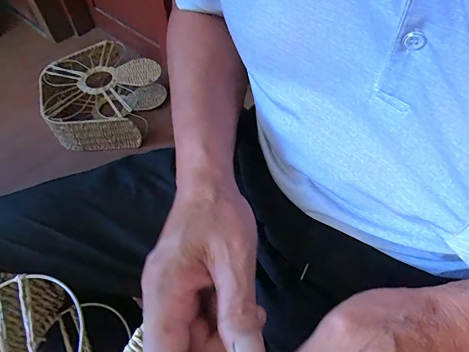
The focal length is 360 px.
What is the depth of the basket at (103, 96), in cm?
106.1
